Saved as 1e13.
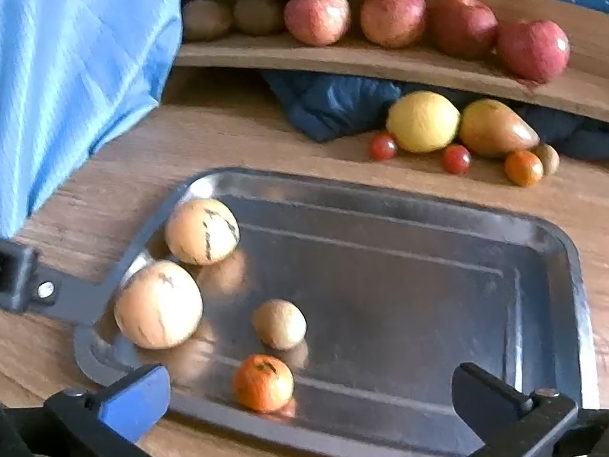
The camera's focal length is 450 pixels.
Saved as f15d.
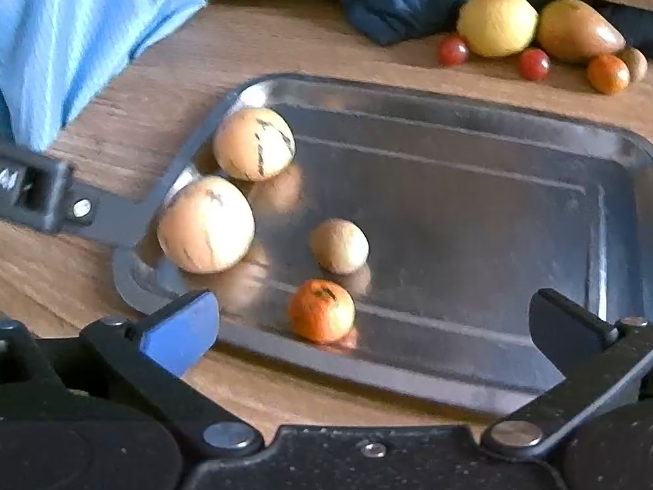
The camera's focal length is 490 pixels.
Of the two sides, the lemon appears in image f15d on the right.
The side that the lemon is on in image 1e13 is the right.
